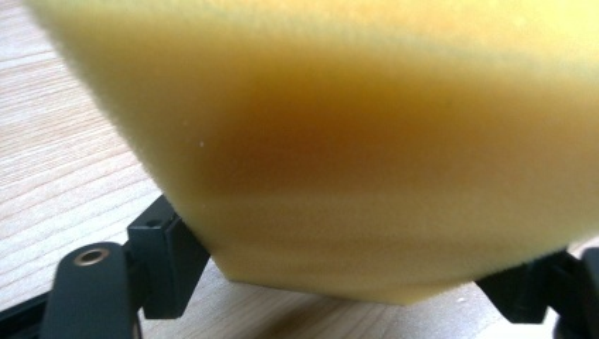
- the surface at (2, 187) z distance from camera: 13.0 cm
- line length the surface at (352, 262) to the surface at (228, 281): 6.4 cm
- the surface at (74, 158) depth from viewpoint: 13.8 cm
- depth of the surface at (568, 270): 6.3 cm
